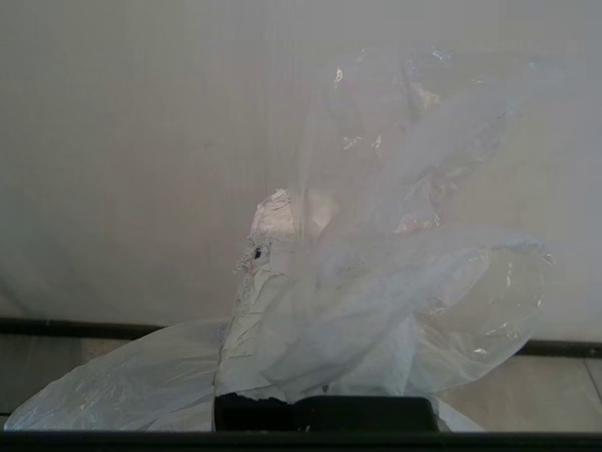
1. Does the spot at pixel (543, 159) or the spot at pixel (562, 76) sit farther from the camera?
spot at pixel (543, 159)
2. camera to the spot at pixel (21, 250) distance pls
Use centimeters. Digits only.
54.7
3. From the camera, how far is the spot at pixel (106, 278)? Use centimeters. Digits only.
60.6
4. Tell me the distance from the camera to the spot at pixel (217, 76). Use centimeters. Digits only.
34.8
5. Range to the spot at pixel (103, 101)? Use centimeters. Digits only.
36.3
6. How far is the spot at pixel (103, 101) to the spot at pixel (273, 166)? Use centimeters. Digits only.
17.5
